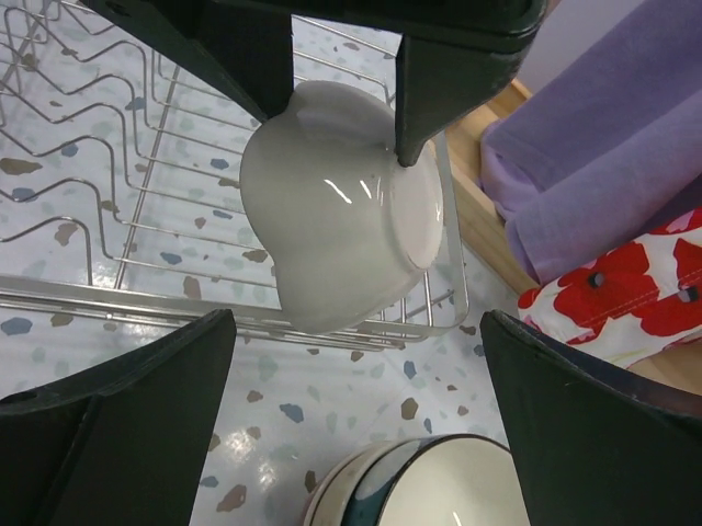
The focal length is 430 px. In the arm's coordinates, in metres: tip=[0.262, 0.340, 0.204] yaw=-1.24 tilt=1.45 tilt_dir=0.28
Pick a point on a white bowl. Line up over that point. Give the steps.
White bowl: pixel (329, 208)
Going straight down, the gripper lands at: (355, 321)
Offset right in the picture ≈ -0.020 m
Offset up in the picture ≈ 0.022 m
Picture right, in the arm's axes = (cos(yaw), sin(yaw)) = (cos(-1.24), sin(-1.24)) = (0.325, -0.946)
Picture up, in the arm's axes = (-sin(yaw), cos(yaw)) = (0.946, 0.325)
Move = offset right · picture right + offset up · picture up = -0.020 · (0.325, -0.946) + 0.022 · (0.946, 0.325) = (0.014, 0.026) m
Goal = tip + move = (0.262, 0.340) + (0.014, 0.026) = (0.276, 0.366) m
Distance to move = √(0.014² + 0.026²) = 0.030 m
Lined up before the move (within 0.02 m)? 0.030 ≥ 0.02, so no
